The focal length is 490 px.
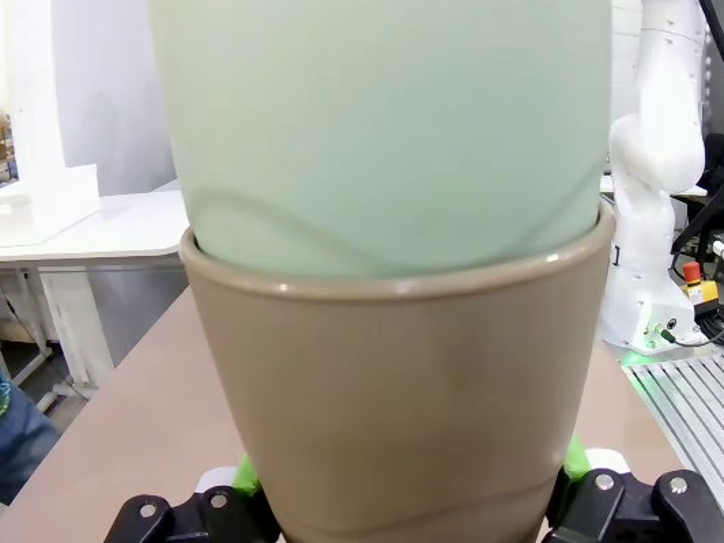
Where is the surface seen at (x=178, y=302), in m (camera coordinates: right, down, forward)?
(-0.285, 0.049, 0.732)

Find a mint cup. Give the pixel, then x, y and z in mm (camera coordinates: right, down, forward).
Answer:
[374,97], at (1, -20, 53)

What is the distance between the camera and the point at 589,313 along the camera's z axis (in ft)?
0.238

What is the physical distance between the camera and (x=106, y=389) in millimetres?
516

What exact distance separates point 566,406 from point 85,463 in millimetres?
468

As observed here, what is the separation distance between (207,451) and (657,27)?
837mm

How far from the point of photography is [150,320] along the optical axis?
7.625ft

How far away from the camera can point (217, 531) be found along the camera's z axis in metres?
0.086

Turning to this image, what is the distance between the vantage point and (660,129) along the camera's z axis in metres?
0.638

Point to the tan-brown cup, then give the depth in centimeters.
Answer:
(402,410), 6.8 centimeters

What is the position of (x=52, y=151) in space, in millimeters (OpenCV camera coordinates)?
(-1206, -465, 1621)

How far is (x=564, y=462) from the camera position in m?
0.099

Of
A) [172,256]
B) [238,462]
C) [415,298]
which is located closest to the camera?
[415,298]

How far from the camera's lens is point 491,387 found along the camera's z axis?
6.8 cm

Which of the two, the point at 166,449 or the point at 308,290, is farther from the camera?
the point at 166,449

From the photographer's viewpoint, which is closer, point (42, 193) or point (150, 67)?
point (42, 193)

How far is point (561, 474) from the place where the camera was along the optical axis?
9.9 centimetres

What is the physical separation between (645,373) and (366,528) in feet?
2.660

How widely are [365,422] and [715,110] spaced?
402.4 cm
